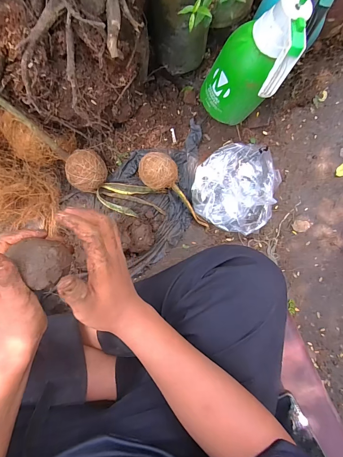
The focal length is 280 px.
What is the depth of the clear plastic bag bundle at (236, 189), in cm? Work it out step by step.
Edge pixels: (241, 143), (241, 234)
Physical size ≈ 20.6 cm
Size in pixels = 234 − 143 = 91 px
Distance from the camera = focal length × physical size / size in pixels = 280 × 20.6 / 91 = 63.4 cm
